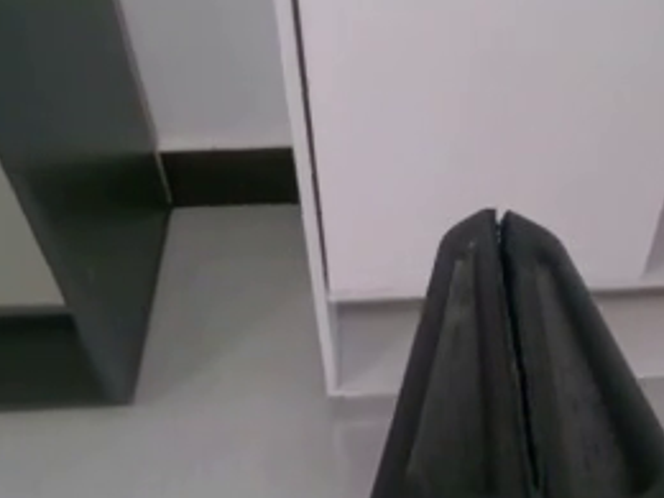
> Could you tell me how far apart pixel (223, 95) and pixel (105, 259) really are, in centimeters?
20.4
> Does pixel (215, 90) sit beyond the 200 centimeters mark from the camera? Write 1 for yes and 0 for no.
0
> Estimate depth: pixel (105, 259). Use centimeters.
68.2
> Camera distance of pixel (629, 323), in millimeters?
703
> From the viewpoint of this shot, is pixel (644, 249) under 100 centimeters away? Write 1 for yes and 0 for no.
1
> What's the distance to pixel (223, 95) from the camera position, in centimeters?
79.6
